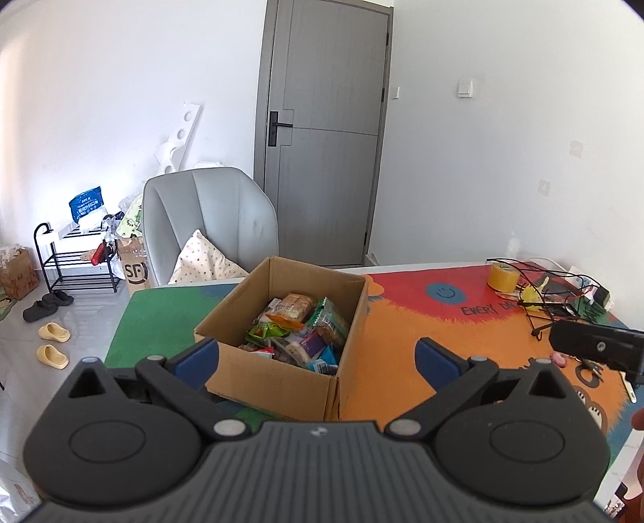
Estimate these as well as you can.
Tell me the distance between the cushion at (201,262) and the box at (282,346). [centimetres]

About 60.6 centimetres.

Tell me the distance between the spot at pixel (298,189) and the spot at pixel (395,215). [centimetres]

About 67.0 centimetres.

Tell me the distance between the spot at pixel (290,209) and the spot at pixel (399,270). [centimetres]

About 146.4 centimetres.

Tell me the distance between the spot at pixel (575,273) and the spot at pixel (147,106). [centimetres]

About 227.1 centimetres.

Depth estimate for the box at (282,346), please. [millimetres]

About 360 millimetres.

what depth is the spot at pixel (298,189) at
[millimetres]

About 1991 millimetres.

